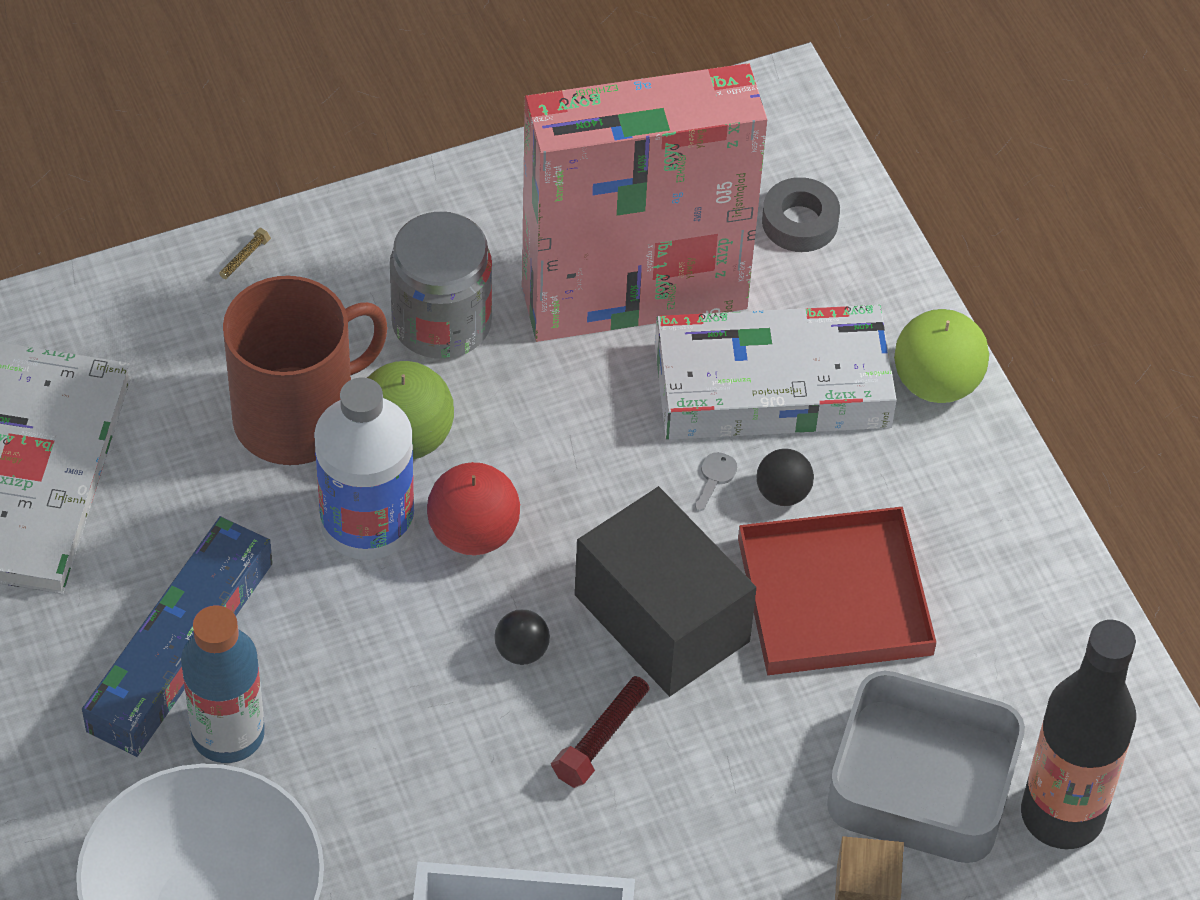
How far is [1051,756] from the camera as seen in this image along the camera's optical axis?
91.39 inches

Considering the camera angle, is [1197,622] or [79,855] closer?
[79,855]

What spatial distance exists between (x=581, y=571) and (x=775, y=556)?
6.07 inches

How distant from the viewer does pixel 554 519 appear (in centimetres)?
254.9

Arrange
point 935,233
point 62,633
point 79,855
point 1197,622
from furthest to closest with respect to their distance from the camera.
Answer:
point 935,233
point 1197,622
point 62,633
point 79,855

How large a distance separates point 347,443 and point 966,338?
0.484m

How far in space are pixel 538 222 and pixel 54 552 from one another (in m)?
0.427

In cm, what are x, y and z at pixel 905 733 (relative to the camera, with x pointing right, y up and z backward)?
(21.8, -20.2, -244.9)

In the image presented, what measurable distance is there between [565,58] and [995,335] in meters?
0.601

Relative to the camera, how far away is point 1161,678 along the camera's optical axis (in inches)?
97.85

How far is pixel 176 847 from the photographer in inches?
93.51

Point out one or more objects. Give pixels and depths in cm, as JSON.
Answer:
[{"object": "bottle", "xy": [1082, 743], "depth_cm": 228.8}, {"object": "jar", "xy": [441, 285], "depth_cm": 255.4}]

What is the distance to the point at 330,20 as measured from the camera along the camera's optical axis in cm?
391.6

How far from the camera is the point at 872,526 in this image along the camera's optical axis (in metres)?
2.550

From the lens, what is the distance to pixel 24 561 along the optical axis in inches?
98.15

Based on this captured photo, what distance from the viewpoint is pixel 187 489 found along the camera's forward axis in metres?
2.555

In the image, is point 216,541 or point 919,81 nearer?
point 216,541

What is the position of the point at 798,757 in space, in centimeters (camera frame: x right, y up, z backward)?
(14.1, -21.8, -243.9)
